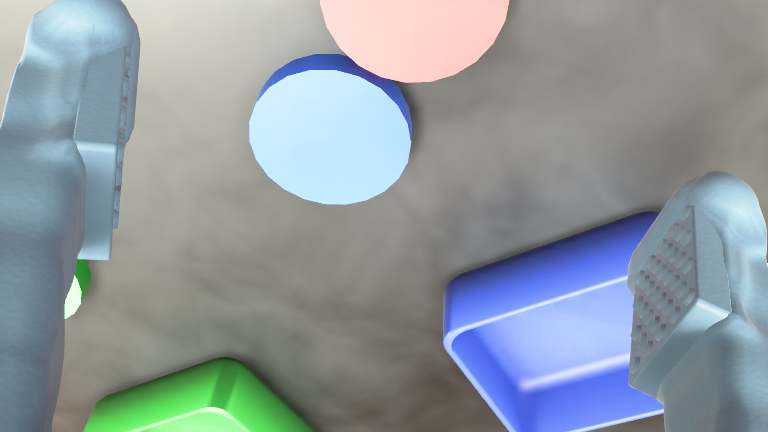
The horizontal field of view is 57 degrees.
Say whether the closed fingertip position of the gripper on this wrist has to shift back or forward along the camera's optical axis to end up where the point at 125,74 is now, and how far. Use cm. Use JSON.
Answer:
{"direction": "back", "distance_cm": 1.8}

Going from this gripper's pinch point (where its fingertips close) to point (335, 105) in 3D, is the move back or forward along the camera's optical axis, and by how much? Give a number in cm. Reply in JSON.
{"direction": "forward", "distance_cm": 8.0}

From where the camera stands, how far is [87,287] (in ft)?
0.94

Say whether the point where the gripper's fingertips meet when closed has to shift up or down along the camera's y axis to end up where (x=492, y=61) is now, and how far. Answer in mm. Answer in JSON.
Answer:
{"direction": "up", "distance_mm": 34}

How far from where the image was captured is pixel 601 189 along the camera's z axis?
242 millimetres

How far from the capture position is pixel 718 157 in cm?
23.0

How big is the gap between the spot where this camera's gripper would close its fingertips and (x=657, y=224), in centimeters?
5.0

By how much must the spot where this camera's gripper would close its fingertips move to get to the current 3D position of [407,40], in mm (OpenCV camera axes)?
(2, -37, 65)

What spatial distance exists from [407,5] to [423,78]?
23 millimetres

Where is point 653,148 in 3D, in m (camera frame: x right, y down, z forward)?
(0.088, -0.022, 0.230)

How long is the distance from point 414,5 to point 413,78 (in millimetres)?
23

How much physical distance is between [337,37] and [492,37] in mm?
44

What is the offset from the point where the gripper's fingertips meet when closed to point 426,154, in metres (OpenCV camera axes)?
(0.010, -0.008, 0.102)

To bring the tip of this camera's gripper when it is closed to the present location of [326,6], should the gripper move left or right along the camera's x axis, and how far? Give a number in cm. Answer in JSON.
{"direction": "left", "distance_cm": 2.1}

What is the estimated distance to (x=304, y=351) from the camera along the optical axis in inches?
12.23

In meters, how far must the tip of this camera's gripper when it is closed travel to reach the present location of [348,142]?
0.09

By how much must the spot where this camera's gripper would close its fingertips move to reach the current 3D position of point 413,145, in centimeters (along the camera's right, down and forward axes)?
(0.5, -1.0, 10.0)

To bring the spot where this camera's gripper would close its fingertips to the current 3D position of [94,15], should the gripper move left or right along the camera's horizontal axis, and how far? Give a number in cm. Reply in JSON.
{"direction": "left", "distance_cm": 5.0}

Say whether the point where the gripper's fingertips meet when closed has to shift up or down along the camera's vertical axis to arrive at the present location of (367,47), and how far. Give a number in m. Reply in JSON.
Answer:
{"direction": "up", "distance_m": 0.035}

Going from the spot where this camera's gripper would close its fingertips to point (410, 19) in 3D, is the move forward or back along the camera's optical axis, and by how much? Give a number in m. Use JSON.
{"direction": "forward", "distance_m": 0.060}
